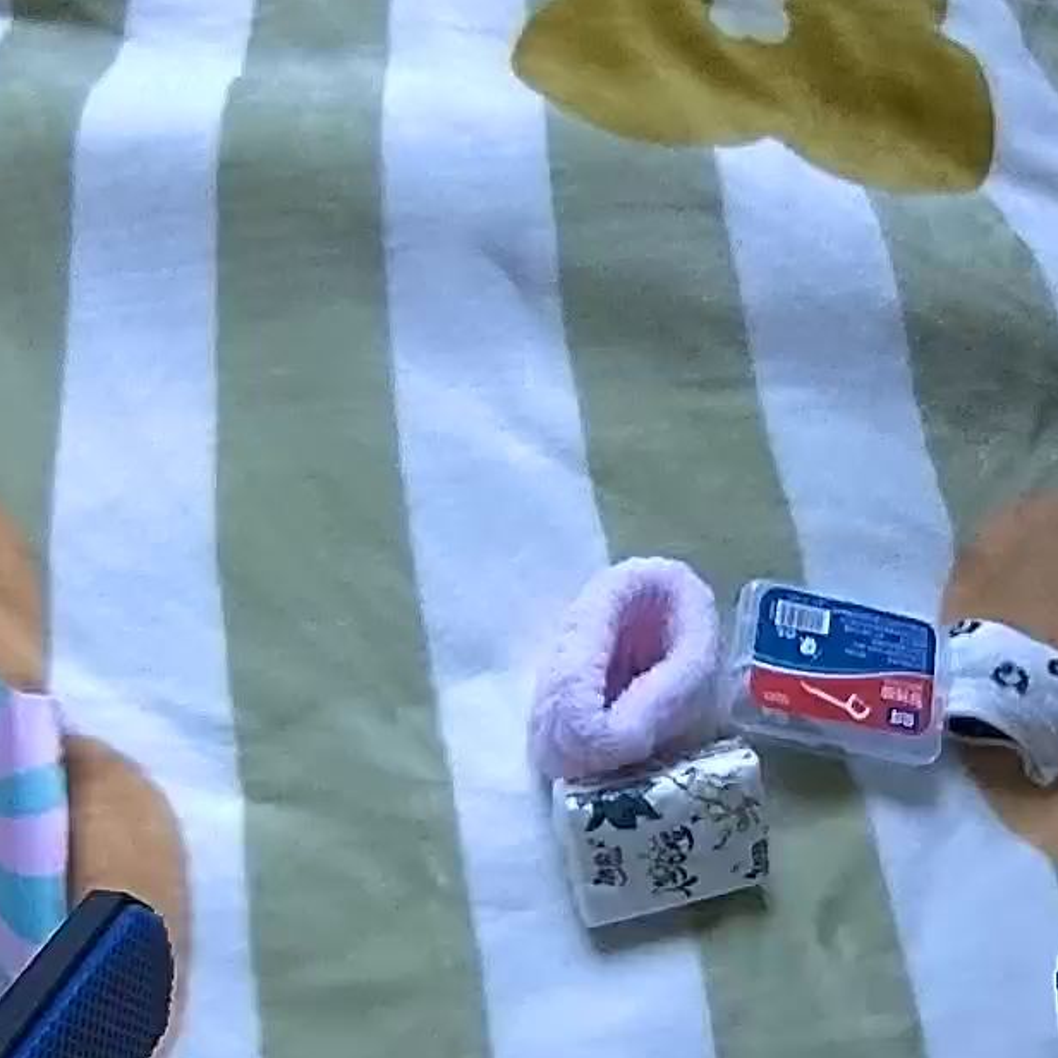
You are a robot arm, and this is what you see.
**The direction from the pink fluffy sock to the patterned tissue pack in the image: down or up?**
Down.

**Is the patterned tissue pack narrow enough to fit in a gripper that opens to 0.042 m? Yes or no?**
No.

